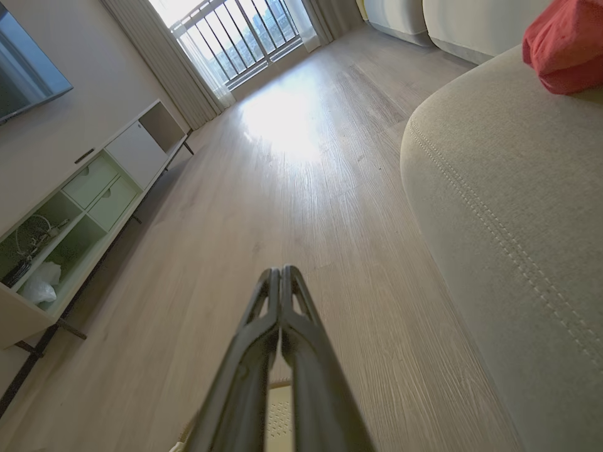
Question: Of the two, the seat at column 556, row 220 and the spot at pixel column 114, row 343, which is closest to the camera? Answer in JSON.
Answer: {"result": "seat at column 556, row 220"}

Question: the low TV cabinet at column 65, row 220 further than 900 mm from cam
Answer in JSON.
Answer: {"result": true}

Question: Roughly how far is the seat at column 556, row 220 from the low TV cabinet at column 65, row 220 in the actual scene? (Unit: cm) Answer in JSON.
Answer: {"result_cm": 173.9}

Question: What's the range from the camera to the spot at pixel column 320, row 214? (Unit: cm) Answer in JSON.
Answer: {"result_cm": 101.1}

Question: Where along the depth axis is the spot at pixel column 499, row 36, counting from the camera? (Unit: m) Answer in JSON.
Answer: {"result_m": 0.860}

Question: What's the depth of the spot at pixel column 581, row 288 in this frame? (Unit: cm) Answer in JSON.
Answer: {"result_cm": 18.0}

